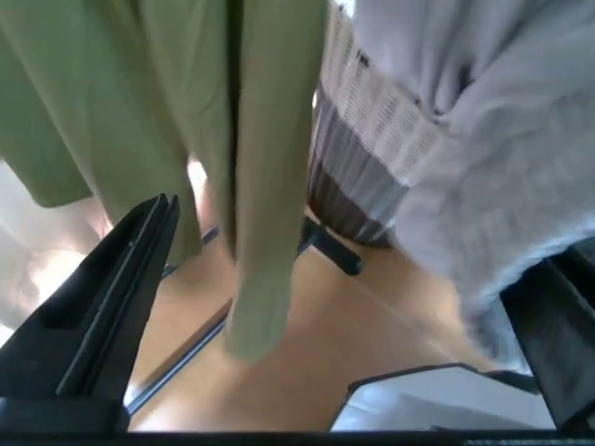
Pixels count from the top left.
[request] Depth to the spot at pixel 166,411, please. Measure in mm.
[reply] About 693 millimeters.
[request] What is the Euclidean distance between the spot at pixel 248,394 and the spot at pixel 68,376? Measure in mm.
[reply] About 688 millimeters.
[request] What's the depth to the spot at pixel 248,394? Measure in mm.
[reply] About 719 millimeters.
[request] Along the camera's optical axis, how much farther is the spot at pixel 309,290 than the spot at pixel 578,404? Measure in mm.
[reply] About 729 millimeters.
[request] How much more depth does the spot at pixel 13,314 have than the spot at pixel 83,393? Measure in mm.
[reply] About 589 millimeters.
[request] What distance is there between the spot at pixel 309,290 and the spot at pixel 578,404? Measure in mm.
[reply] About 736 millimeters.
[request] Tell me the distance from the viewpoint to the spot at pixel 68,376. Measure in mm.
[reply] About 88 millimeters.
